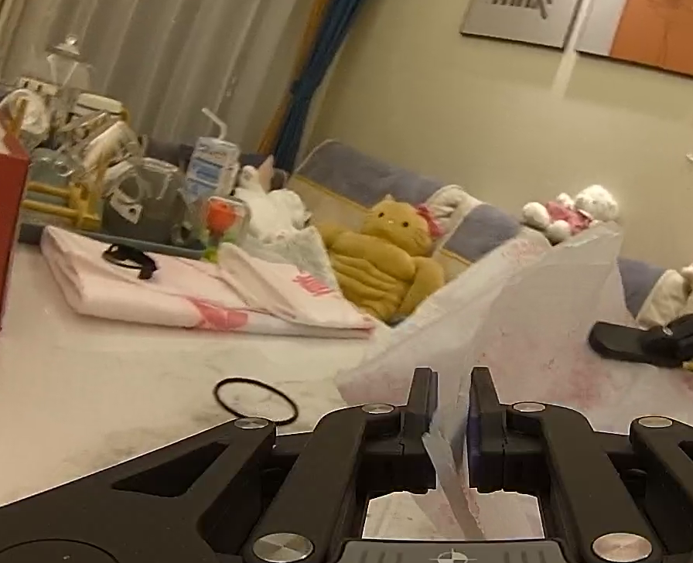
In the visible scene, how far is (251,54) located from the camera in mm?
2375

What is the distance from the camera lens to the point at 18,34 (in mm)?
1770

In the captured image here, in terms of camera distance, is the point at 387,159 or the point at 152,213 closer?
the point at 152,213

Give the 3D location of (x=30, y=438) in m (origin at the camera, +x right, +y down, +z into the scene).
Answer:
(-0.150, 0.074, 0.236)

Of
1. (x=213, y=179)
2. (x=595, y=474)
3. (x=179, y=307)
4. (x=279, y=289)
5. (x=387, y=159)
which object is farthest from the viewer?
(x=387, y=159)

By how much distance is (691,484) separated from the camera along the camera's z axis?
6.6 centimetres

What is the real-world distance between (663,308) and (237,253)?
3.886 ft

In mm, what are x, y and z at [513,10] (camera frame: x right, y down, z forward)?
(613, -1044, 1988)

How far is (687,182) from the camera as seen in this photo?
4.925 ft

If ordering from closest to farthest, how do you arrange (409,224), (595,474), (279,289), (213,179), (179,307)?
(595,474)
(179,307)
(279,289)
(213,179)
(409,224)

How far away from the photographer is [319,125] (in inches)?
104.78

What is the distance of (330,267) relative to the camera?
1.77 meters

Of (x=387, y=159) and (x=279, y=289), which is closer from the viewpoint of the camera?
(x=279, y=289)

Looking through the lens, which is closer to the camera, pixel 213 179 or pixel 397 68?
pixel 213 179

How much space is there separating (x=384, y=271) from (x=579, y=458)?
164.3 centimetres

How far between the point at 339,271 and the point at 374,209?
0.824 feet

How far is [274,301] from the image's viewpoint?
0.52 metres

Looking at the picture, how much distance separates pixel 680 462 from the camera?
72 mm

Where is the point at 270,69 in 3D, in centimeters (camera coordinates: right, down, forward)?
(-36.5, -93.3, 246.7)

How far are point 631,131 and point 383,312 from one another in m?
0.97

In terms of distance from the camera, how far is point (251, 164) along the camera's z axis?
2204mm

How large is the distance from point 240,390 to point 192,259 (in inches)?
9.56

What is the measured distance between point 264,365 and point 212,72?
217.4 cm
